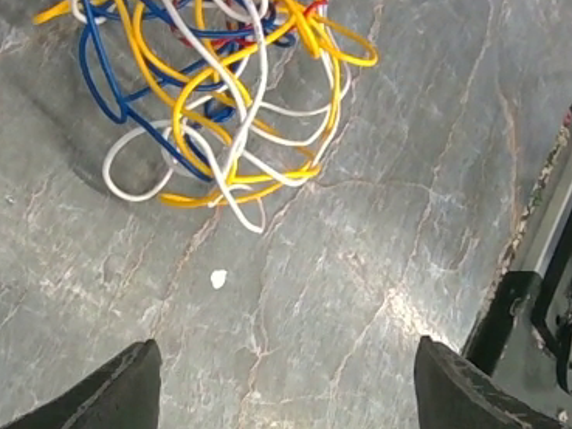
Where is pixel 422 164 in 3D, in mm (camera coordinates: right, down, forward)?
(65, -23, 320)

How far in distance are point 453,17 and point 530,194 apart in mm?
117

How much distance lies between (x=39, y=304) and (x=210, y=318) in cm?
6.2

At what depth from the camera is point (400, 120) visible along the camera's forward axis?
0.309 metres

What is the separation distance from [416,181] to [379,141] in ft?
0.105

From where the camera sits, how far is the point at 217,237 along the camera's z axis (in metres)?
0.241

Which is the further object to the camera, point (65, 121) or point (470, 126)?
point (470, 126)

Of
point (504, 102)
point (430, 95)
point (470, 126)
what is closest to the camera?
point (430, 95)

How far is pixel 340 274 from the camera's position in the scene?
28.3 cm

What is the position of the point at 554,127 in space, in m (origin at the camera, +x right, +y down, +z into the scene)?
(0.162, -0.052, 0.405)

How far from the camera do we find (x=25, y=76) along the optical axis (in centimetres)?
19.7

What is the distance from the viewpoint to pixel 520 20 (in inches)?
14.80

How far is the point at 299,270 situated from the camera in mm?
268

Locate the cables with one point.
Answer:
(210, 47)

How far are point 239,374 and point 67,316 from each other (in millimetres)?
72

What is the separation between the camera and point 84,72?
20.8 centimetres

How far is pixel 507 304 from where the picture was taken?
376mm
